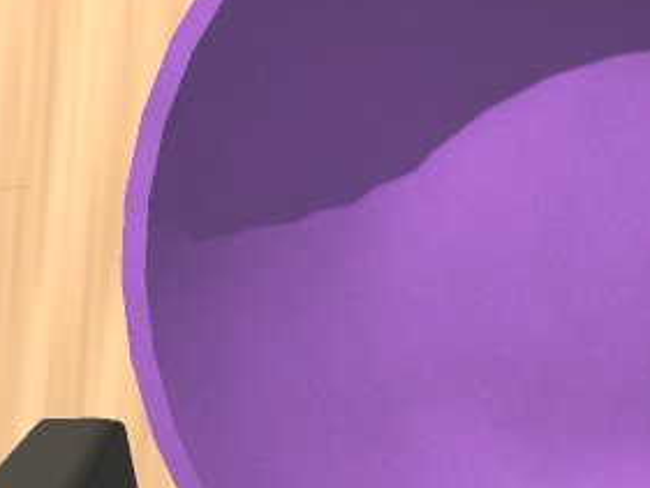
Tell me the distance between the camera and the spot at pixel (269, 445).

156 millimetres

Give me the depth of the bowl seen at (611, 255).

155 millimetres

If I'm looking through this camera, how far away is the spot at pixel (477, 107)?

160 millimetres

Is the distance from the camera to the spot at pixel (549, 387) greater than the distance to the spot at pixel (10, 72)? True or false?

false

